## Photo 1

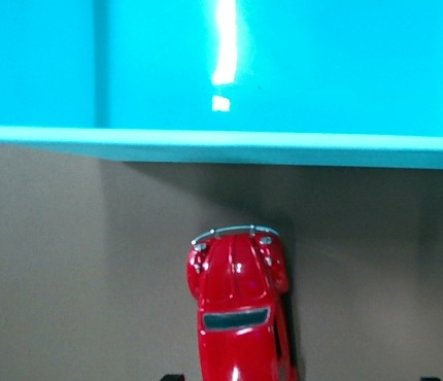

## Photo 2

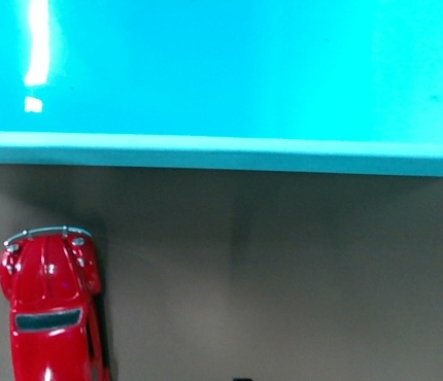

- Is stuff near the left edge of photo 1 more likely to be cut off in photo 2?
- yes
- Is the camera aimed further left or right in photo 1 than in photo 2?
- left
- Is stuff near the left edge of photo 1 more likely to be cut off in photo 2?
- yes
